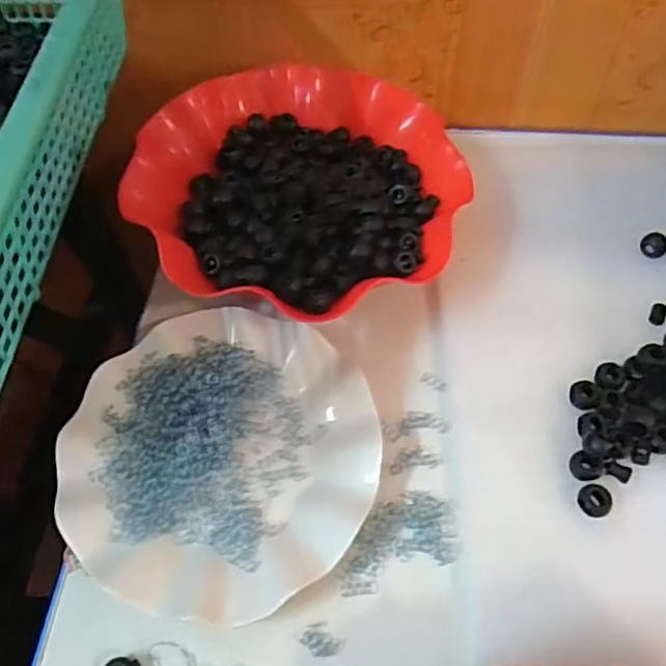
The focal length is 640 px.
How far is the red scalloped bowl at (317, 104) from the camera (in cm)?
44.2
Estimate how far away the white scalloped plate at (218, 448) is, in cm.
37.3
